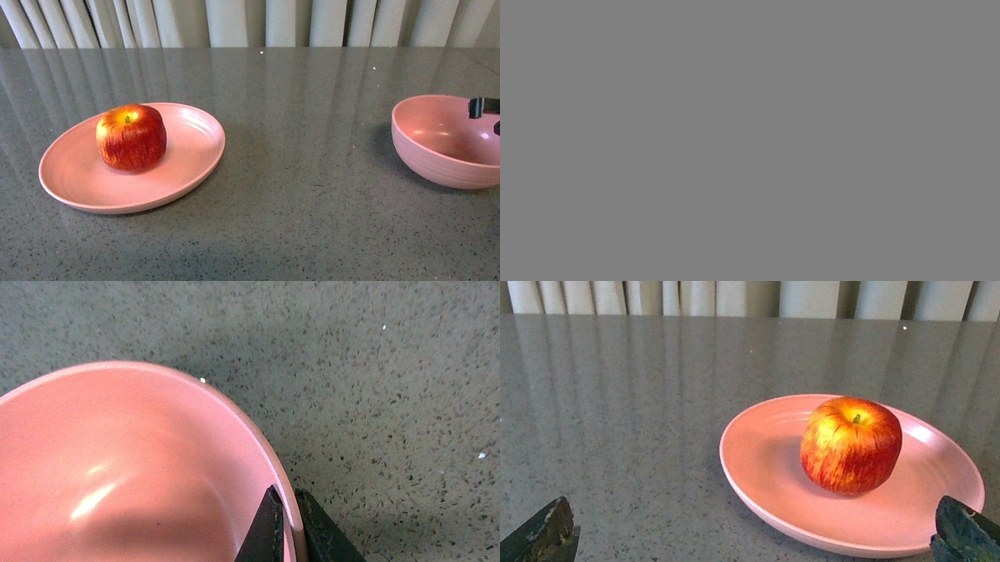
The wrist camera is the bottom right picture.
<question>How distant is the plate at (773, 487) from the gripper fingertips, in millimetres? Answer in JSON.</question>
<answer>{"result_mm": 243}</answer>
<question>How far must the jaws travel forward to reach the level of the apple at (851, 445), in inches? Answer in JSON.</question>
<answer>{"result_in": 6.5}</answer>
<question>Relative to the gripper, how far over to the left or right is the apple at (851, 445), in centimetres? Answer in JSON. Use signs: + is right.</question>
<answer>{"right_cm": 8.8}</answer>
